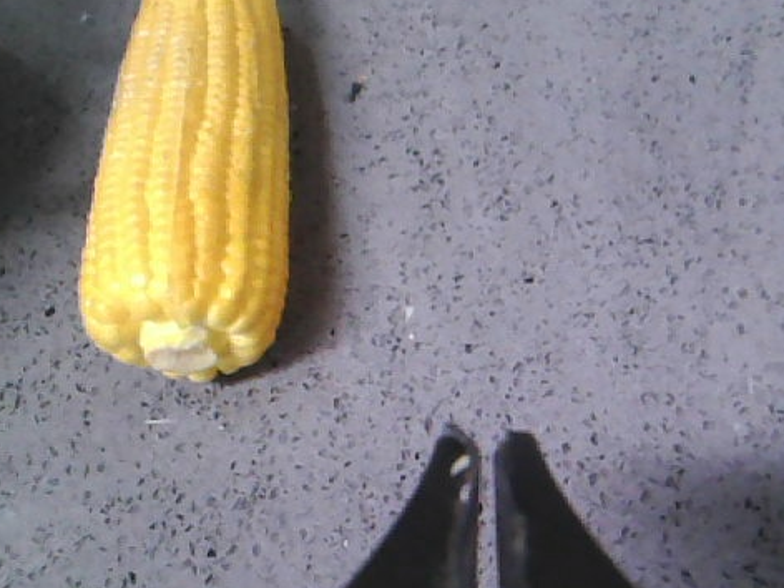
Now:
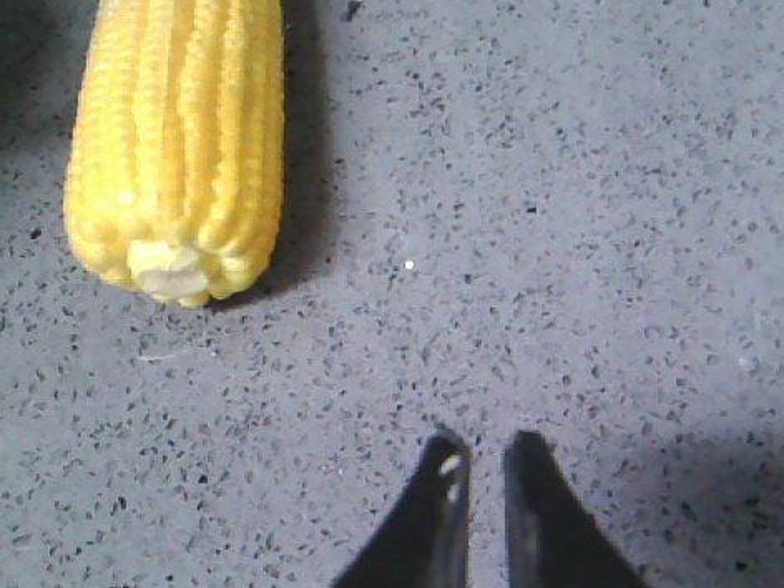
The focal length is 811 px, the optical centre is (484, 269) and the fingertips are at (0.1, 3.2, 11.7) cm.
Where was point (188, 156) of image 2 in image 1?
[198, 240]
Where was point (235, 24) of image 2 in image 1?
[243, 111]
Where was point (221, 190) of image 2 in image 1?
[230, 270]
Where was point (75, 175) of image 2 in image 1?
[90, 259]
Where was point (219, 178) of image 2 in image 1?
[227, 259]
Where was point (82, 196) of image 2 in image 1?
[96, 280]
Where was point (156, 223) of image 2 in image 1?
[167, 304]
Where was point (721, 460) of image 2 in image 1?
[719, 526]
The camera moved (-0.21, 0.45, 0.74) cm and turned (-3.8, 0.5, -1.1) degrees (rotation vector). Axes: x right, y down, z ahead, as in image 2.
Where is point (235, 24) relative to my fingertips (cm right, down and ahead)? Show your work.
Same point in image 1: (243, 111)
Lens distortion: small
Corrected for the turn = (243, 111) rotated by (3.8, -0.5, 1.1) degrees = (235, 49)
Disparity in y = 49 − 24 = 25 px
Pixels from centre = 49 − 269 = -220 px
Depth = (focal length × move down − pixels from centre × move ahead) / disparity = (811 × 0.45 − (-220) × 0.74) / 25 = (364.95 − (-162.8)) / 25 = 527.75 / 25 = 21.1 cm
Right of the camera = (x − centre x) × depth / focal length = (235 − 484) × 21.1 / 811 = -6.5 cm
Down from the camera = (y − centre y) × depth / focal length = (24 − 269) × 21.1 / 811 = -6.4 cm
From the fingertips = (right, down, depth) − fingertips = (-6.5, -6.4, 21.1) − (0.1, 3.2, 11.7) = (-6.6, -9.6, 9.4) cm
Would closing now pinch that exact spot? no
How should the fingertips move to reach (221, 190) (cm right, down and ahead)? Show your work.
Same point in image 1: (230, 270)
Lens distortion: small
Corrected for the turn = (230, 270) rotated by (3.8, -0.5, 1.1) degrees = (222, 211)
Disparity in y = 211 − 190 = 21 px
Pixels from centre = 211 − 269 = -58 px
Depth = (focal length × move down − pixels from centre × move ahead) / disparity = (811 × 0.45 − (-58) × 0.74) / 21 = (364.95 − (-42.92)) / 21 = 407.87 / 21 = 19.4 cm
Right of the camera = (x − centre x) × depth / focal length = (221 − 484) × 19.4 / 811 = -6.3 cm
Down from the camera = (y − centre y) × depth / focal length = (190 − 269) × 19.4 / 811 = -1.9 cm
From the fingertips = (right, down, depth) − fingertips = (-6.3, -1.9, 19.4) − (0.1, 3.2, 11.7) = (-6.4, -5.1, 7.7) cm
Would closing now pinch that exact spot? no
